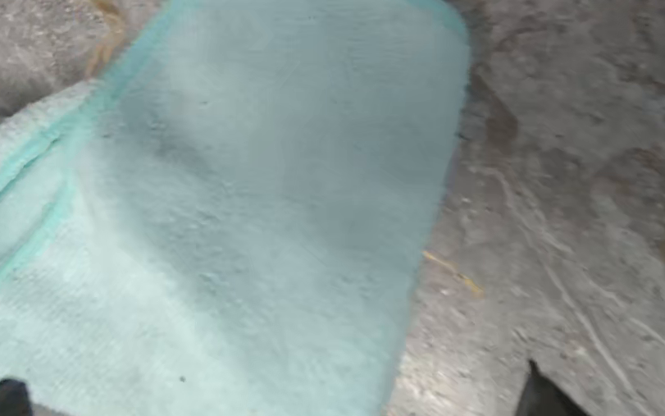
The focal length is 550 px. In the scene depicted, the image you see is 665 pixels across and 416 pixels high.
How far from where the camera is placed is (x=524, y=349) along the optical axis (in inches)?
7.78

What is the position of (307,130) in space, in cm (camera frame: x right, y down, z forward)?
(-0.8, -2.2, 16.4)

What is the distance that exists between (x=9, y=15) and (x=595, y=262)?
222 millimetres

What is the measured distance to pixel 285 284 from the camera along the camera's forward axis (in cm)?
16.6

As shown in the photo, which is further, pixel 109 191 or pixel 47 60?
pixel 47 60

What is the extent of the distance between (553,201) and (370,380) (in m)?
0.08

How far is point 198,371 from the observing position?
0.543 ft

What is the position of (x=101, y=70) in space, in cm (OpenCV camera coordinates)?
(-8.5, -4.7, 19.0)

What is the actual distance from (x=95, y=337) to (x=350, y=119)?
100 mm

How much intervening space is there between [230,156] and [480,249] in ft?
0.29

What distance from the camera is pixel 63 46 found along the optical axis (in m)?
0.19

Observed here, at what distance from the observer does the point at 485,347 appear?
19.8cm

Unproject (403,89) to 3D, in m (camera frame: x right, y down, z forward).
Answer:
(0.021, -0.034, 0.168)

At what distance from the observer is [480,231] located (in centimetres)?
19.0

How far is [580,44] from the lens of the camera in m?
0.17

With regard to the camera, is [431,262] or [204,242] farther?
[431,262]

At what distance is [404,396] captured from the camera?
0.672 ft

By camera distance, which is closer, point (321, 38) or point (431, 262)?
point (321, 38)

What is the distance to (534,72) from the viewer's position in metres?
0.18

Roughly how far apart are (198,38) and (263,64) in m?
0.02

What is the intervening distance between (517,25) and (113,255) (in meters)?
0.14
